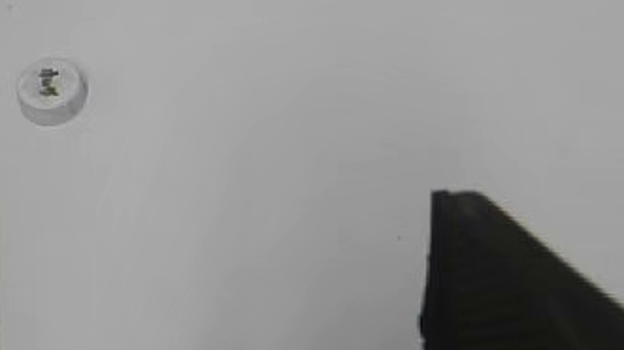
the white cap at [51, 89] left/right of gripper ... left
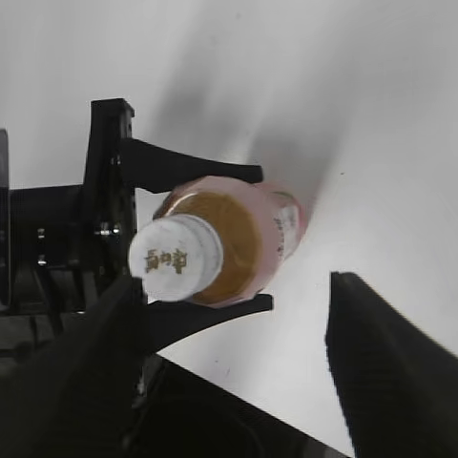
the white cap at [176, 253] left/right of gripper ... left
